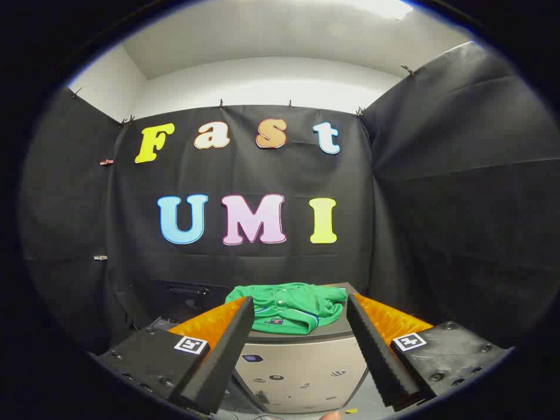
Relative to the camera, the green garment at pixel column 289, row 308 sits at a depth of 16.2 in.
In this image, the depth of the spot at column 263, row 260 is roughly 41.9 in.
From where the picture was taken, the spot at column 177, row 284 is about 24.6 in away.
